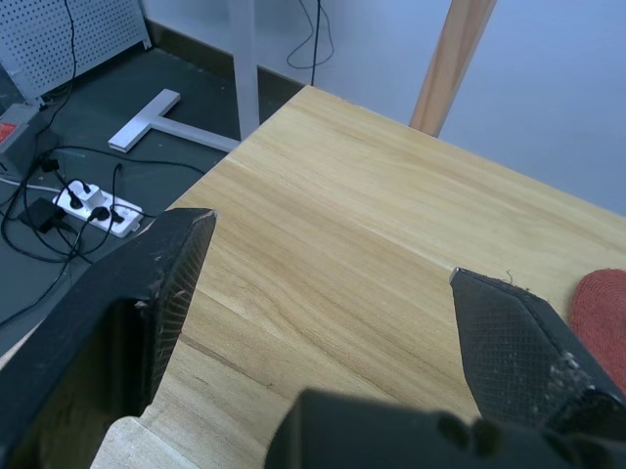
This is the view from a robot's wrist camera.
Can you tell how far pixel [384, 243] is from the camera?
about 0.251 m
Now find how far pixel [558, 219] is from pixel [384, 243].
about 0.125 m
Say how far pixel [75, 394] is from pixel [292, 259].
about 0.186 m
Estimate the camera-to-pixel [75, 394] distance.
about 0.060 m
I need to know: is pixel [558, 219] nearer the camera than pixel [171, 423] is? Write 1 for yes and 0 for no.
0
